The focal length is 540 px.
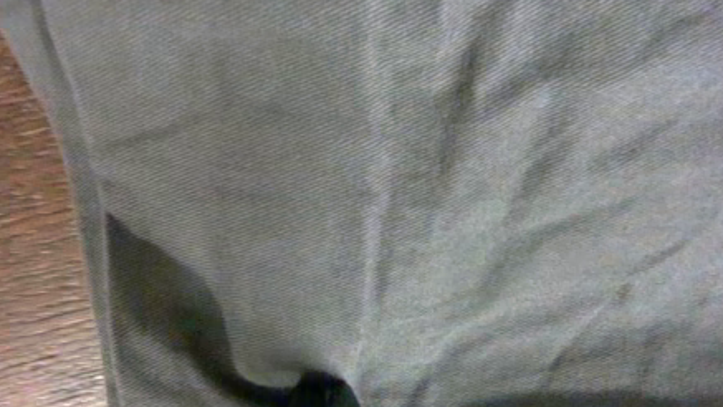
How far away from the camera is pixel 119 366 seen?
99 mm

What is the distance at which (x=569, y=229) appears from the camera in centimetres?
10.5

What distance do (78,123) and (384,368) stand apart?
7.2 cm

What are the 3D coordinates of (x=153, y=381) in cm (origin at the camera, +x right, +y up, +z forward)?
(-4.0, -3.4, 10.0)

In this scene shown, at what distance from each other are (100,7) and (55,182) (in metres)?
0.032

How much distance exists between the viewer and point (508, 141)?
0.099 meters

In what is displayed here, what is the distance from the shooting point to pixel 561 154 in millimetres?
101

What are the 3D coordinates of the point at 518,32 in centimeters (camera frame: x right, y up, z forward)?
(2.7, 2.9, 9.5)

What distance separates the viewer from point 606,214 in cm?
10.5

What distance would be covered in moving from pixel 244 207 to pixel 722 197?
0.091 metres

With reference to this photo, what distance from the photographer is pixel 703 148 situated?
10.4 cm

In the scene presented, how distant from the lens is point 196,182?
95mm

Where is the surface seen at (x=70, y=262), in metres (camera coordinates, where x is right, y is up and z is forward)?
(-0.054, -0.011, 0.096)

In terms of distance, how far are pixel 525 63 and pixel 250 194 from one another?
0.054m

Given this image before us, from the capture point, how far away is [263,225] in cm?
9.8

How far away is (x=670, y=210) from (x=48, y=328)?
0.122m

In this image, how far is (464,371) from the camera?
108 mm

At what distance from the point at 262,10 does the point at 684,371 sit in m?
0.109
